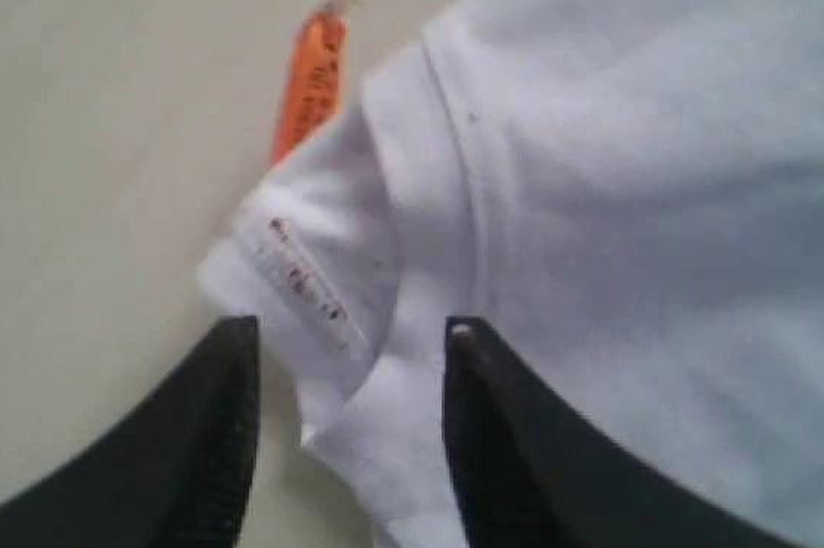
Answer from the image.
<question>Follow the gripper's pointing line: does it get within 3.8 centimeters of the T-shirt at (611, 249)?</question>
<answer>No</answer>
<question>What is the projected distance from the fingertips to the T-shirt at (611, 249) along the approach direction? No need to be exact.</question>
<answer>About 0.05 meters.</answer>
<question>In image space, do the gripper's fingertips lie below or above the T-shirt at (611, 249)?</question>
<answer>Below.</answer>
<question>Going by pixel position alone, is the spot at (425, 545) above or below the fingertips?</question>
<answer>Below.</answer>
